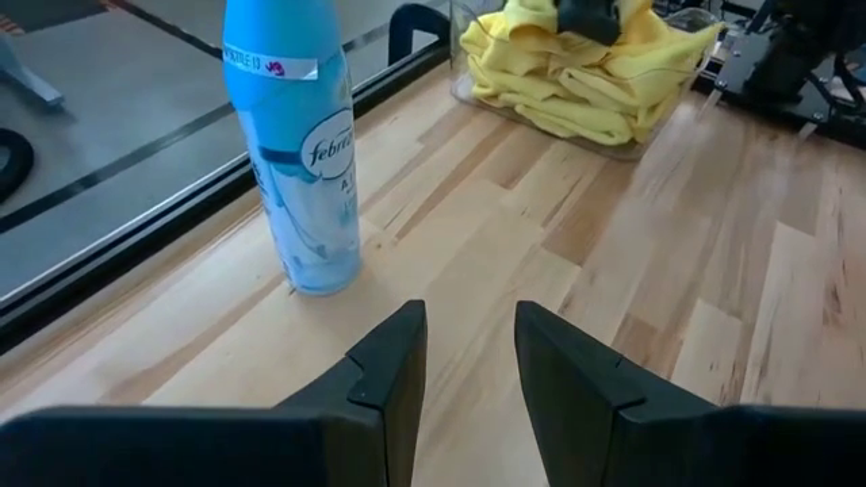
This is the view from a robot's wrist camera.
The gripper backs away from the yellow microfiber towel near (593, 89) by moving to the left.
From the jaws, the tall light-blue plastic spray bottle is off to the left as seen in the photo.
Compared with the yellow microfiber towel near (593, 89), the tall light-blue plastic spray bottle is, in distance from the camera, closer.
